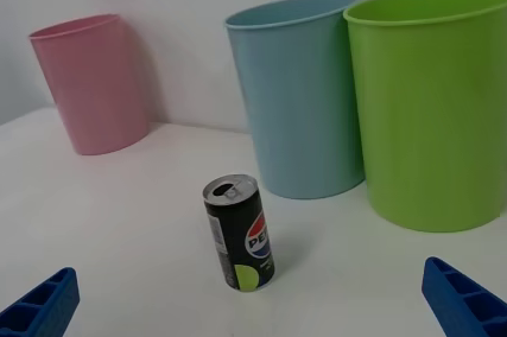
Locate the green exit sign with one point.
Can't see any green exit sign
Locate a light blue bin and estimate the distance from the camera (m).
(x=298, y=99), 0.523 metres
